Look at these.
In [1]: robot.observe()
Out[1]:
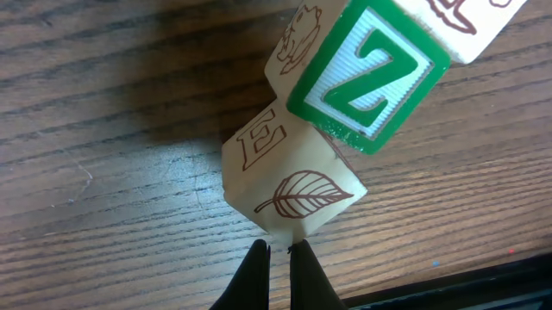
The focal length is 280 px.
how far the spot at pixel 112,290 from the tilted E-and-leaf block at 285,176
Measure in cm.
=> 10.9 cm
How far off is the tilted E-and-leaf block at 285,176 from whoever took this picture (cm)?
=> 7.2 cm
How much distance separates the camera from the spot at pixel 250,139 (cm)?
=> 8.2 cm
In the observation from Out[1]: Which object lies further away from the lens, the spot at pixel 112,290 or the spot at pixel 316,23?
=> the spot at pixel 112,290
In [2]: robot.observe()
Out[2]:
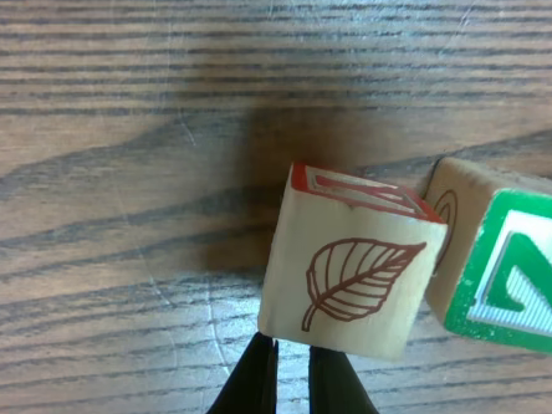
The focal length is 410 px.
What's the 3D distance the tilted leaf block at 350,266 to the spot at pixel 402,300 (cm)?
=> 1.2 cm
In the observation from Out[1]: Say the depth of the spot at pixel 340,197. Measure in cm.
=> 7.8 cm
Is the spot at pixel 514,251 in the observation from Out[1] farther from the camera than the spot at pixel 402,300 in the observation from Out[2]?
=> yes
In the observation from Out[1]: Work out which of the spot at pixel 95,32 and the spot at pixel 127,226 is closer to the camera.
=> the spot at pixel 95,32
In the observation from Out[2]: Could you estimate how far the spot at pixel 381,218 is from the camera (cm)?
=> 6.9 cm
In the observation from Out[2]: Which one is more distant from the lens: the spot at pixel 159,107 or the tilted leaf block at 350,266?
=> the spot at pixel 159,107
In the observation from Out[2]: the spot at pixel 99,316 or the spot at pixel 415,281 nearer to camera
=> the spot at pixel 415,281
